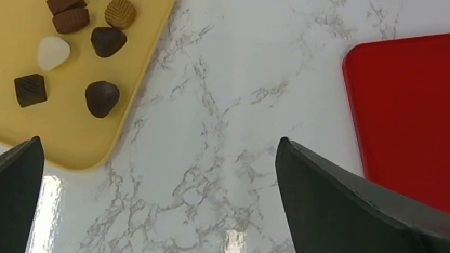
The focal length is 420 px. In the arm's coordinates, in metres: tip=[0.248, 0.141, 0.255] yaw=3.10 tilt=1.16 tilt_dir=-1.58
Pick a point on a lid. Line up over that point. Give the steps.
Lid: at (435, 114)
Spot straight below the gripper: (179, 192)
Offset right in the image ≈ 0.233 m
Offset up in the image ≈ 0.066 m
Image right, in the arm's axes = (cos(yaw), sin(yaw)) = (cos(3.10), sin(3.10)) = (-0.999, 0.042)
Image up, in the arm's axes = (-sin(yaw), cos(yaw)) = (-0.042, -0.999)
Move = offset right * image right + offset up * image up = 0.233 * (-0.999, 0.042) + 0.066 * (-0.042, -0.999) = (-0.236, -0.056) m
Target = tip + move = (0.248, 0.141) + (-0.236, -0.056) = (0.012, 0.085) m
Distance to move = sqrt((-0.236)^2 + (-0.056)^2) = 0.243 m
Lined up before the move (within 0.02 m)? 0.243 >= 0.02, so no
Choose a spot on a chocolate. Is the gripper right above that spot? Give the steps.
Chocolate: at (78, 17)
Spot straight below the gripper: (179, 192)
Offset right in the image ≈ -0.094 m
Offset up in the image ≈ 0.164 m
Image right, in the arm's axes = (cos(yaw), sin(yaw)) = (cos(3.10), sin(3.10)) = (-0.999, 0.042)
Image up, in the arm's axes = (-sin(yaw), cos(yaw)) = (-0.042, -0.999)
Move = offset right * image right + offset up * image up = -0.094 * (-0.999, 0.042) + 0.164 * (-0.042, -0.999) = (0.087, -0.168) m
Target = tip + move = (0.248, 0.141) + (0.087, -0.168) = (0.335, -0.027) m
Distance to move = sqrt(0.087^2 + (-0.168)^2) = 0.189 m
Lined up (within 0.02 m)? 0.189 >= 0.02, so no
